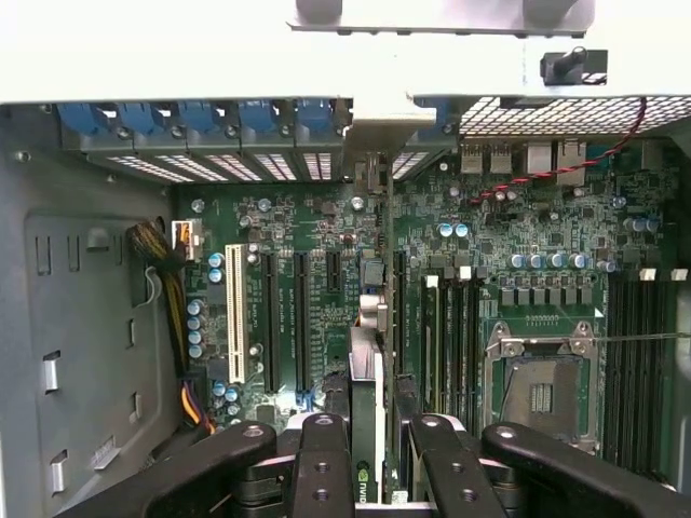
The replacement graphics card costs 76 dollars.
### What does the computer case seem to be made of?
Metal

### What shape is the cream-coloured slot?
It is a long, narrow rectangle.

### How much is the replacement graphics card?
76 dollars

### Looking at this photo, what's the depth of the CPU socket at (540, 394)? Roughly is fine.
approx. 28 cm

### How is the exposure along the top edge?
The top edge is very bright and looks overexposed.

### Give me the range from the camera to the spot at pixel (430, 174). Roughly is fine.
approx. 27 cm

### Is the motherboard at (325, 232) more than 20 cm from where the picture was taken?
yes

